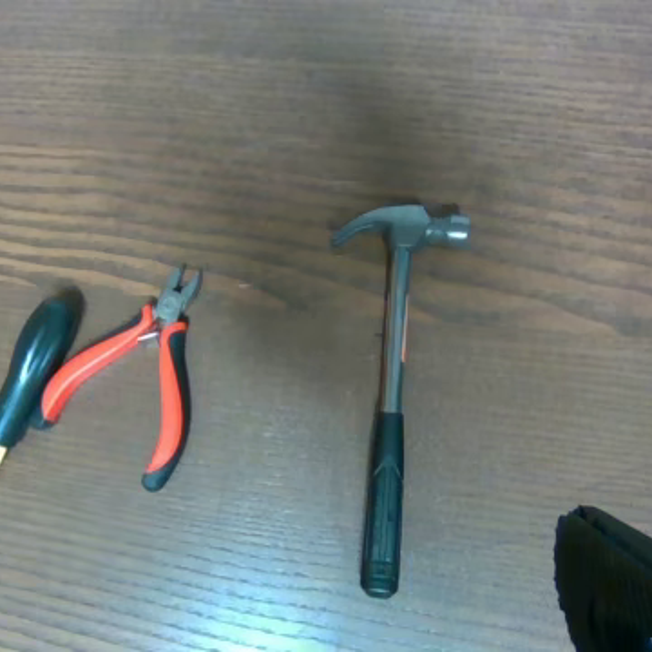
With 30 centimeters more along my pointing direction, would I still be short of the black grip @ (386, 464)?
No
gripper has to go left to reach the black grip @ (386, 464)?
No
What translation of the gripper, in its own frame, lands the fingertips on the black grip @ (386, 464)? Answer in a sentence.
In the gripper's own frame, the offset from the fingertips to the black grip @ (386, 464) is 5.3 centimeters right, 10.4 centimeters down and 14.4 centimeters forward.
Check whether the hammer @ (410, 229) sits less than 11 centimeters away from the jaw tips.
No
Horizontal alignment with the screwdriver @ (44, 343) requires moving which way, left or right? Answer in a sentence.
To center on the screwdriver @ (44, 343), the arm must translate left.
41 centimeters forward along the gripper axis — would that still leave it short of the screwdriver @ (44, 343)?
No
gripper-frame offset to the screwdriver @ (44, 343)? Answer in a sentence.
Using the gripper's own axes, the move from the fingertips to the screwdriver @ (44, 343) is 11.1 centimeters left, 6.1 centimeters down and 18.3 centimeters forward.
